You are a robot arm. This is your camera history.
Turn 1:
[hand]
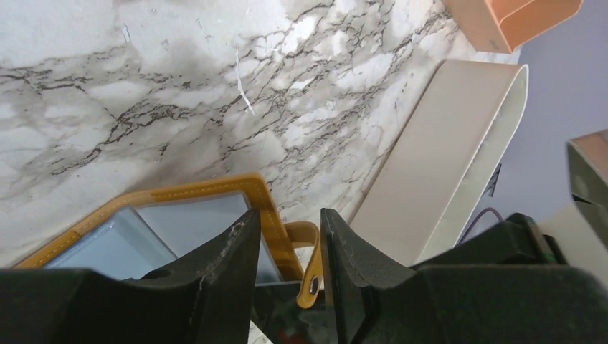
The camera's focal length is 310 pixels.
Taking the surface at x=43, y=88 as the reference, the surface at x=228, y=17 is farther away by 4 centimeters.
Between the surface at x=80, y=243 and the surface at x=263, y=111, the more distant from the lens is the surface at x=263, y=111.
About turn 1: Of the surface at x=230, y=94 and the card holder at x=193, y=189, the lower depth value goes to the card holder at x=193, y=189.
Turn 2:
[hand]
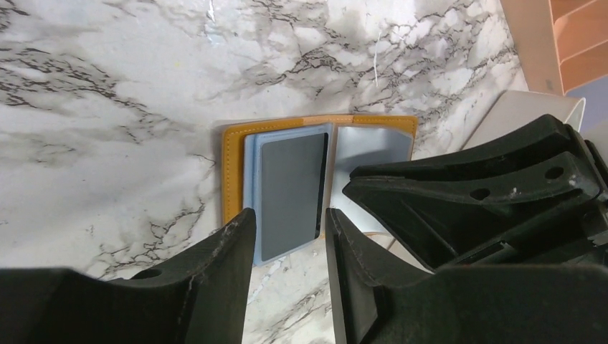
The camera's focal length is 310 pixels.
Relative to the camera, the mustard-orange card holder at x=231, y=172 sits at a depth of 18 centimeters.
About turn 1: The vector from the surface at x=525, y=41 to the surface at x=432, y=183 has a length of 24 centimeters.
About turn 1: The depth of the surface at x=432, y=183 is 30 centimeters.
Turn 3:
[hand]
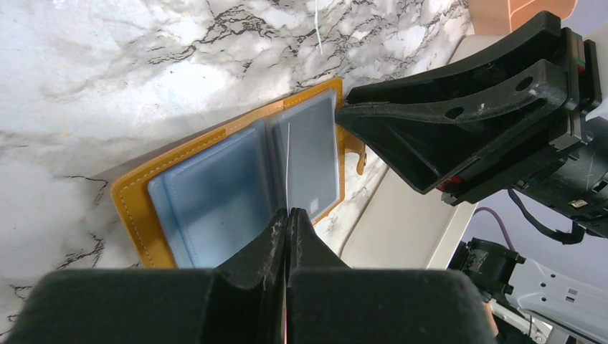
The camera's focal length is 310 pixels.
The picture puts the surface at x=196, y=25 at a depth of 13 centimeters.
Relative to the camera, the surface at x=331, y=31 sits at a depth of 19 centimeters.
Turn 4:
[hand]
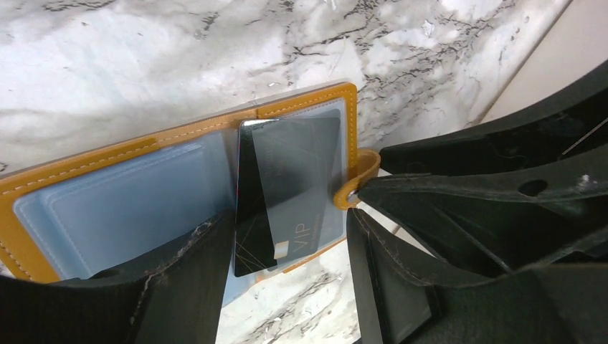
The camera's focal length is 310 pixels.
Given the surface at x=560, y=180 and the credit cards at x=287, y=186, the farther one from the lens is the credit cards at x=287, y=186.
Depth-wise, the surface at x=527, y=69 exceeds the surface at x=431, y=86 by 5 centimeters.
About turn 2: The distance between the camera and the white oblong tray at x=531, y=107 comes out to 36 centimeters.
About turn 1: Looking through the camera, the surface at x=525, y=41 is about 37 centimeters away.
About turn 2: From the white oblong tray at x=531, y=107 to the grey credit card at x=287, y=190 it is 33 centimeters.
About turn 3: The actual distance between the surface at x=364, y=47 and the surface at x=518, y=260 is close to 41 centimeters.
